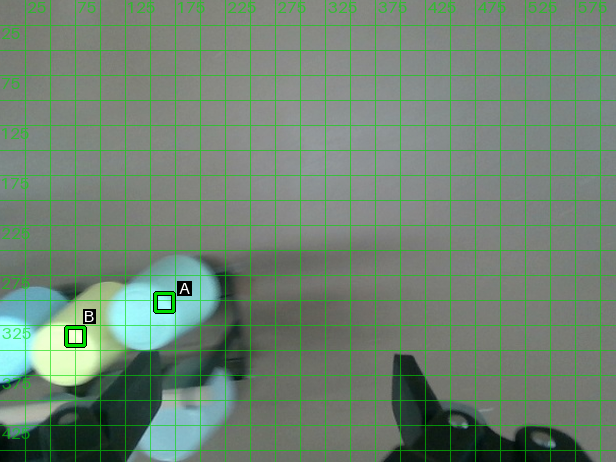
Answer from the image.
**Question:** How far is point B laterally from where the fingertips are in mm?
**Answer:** 175mm to the left, more or less.

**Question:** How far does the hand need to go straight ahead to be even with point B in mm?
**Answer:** Point B: 149mm.

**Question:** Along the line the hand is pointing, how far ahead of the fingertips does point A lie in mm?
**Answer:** Point A: 153mm.

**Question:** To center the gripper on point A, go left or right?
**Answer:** It's left for point A.

